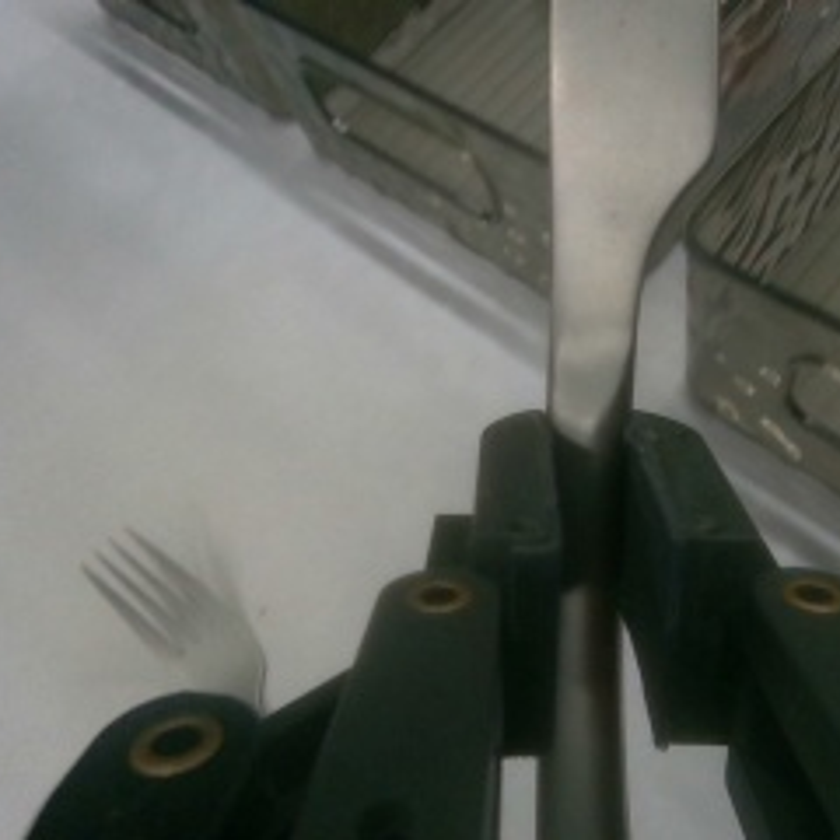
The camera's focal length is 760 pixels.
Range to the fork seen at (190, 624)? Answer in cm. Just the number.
23.5

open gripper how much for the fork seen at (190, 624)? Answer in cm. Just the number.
2.4

